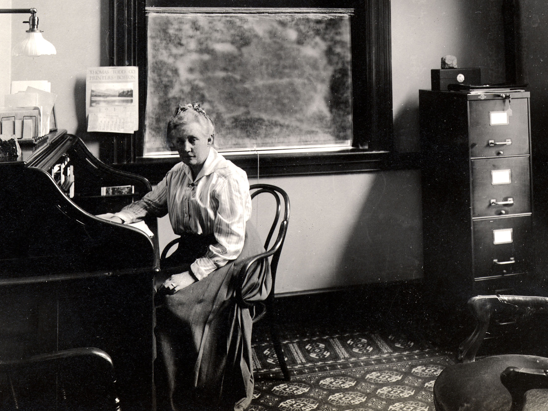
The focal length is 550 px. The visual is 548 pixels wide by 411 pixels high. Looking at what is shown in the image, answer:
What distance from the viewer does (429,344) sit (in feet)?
11.0

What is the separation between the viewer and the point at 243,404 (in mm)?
2403

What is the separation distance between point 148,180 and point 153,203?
622 mm

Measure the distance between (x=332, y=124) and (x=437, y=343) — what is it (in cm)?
156

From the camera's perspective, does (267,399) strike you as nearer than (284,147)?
Yes

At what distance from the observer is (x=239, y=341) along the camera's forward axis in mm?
2329

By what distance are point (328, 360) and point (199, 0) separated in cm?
233

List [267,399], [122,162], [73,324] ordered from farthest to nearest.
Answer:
[122,162], [267,399], [73,324]

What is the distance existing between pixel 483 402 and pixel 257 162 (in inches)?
80.5

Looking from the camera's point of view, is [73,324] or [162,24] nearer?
[73,324]

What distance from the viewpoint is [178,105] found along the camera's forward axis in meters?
3.43

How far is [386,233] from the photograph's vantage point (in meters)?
3.79

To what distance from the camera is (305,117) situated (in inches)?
145

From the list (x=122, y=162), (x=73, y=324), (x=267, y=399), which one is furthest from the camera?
(x=122, y=162)

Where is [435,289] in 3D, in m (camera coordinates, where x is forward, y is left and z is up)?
(3.66, -1.07, -0.56)

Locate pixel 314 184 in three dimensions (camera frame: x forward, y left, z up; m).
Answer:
(3.61, -0.27, 0.14)

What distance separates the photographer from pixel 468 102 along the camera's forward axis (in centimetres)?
313

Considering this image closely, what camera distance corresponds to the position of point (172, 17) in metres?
3.34

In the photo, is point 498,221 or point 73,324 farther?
point 498,221

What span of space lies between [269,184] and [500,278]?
1.52 m

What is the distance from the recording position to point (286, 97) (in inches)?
142

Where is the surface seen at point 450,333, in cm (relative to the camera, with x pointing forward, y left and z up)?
(341, -109, -79)

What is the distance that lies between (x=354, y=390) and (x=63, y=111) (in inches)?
88.7
